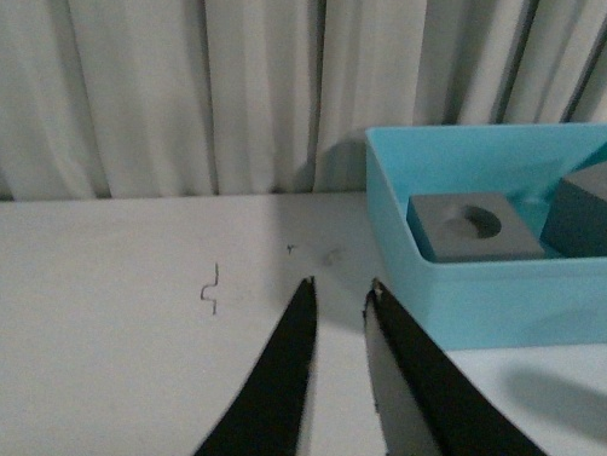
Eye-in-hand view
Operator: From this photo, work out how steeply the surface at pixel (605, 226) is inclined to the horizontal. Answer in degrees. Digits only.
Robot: 88
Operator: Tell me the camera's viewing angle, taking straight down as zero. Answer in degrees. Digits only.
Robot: 52
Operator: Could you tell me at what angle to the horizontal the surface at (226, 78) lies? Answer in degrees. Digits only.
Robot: 85
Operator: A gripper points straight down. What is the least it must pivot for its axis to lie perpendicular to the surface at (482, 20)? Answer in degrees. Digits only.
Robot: 89
